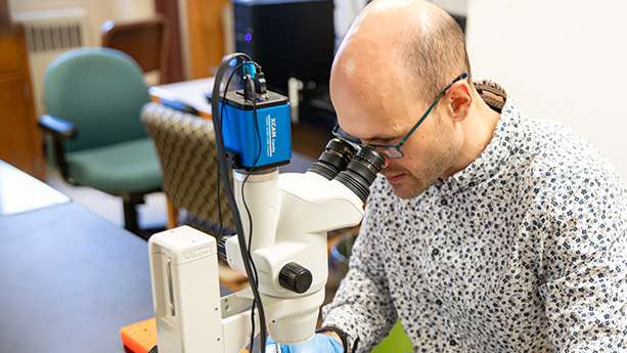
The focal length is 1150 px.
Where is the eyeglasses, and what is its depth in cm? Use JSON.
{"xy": [396, 147], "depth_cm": 141.7}
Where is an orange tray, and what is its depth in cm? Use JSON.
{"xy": [148, 339], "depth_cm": 152.1}
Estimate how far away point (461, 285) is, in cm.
153.9
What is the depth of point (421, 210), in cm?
159.0
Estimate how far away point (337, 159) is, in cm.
128.5
